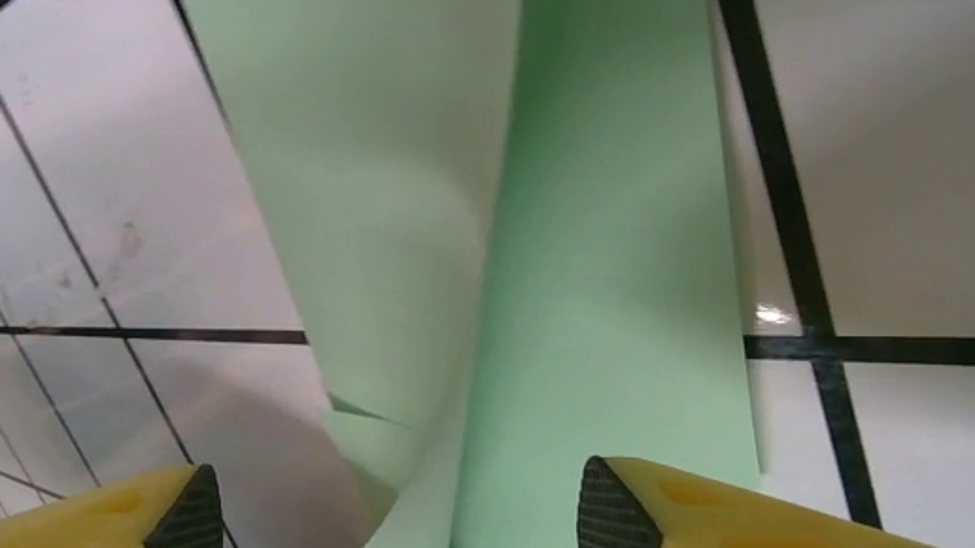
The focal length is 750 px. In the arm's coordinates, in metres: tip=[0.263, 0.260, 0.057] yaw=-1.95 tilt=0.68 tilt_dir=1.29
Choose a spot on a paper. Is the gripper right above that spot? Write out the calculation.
Paper: at (535, 256)
Where the gripper would land: (567, 320)
Error right in the image: about -0.008 m
Error up in the image: about 0.011 m
Image right, in the arm's axes = (cos(yaw), sin(yaw)) = (cos(-1.95), sin(-1.95)) = (-0.370, -0.929)
Image up, in the arm's axes = (-sin(yaw), cos(yaw)) = (0.929, -0.370)
Move = error right * image right + error up * image up = -0.008 * (-0.370, -0.929) + 0.011 * (0.929, -0.370) = (0.013, 0.003) m
Target = tip + move = (0.263, 0.260) + (0.013, 0.003) = (0.276, 0.263) m
Length of the move = sqrt(0.013^2 + 0.003^2) = 0.013 m
Lined up (within 0.02 m)? 0.013 < 0.02, so yes
